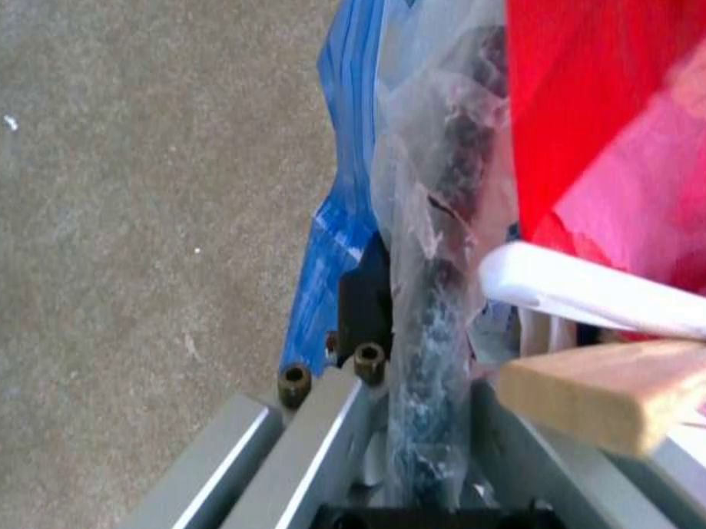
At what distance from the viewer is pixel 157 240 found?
415mm

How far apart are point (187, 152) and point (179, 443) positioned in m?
0.242

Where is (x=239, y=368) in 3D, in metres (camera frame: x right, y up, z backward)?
(-0.123, -0.085, -0.405)

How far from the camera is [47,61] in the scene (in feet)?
1.416

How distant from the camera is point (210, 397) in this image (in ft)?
1.306

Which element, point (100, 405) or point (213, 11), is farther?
point (213, 11)

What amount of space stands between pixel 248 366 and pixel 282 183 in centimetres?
16.0

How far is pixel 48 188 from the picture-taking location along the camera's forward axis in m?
0.413

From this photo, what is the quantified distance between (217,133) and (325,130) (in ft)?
0.417

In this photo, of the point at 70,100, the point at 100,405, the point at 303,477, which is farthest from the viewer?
the point at 70,100

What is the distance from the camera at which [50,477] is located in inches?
14.78

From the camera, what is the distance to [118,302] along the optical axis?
40.3 centimetres

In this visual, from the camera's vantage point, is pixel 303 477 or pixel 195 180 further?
pixel 195 180

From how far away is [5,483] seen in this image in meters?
0.372

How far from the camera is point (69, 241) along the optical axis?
407mm

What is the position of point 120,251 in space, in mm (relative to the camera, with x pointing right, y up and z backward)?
(-257, 11, -411)

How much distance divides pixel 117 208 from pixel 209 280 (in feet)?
0.399
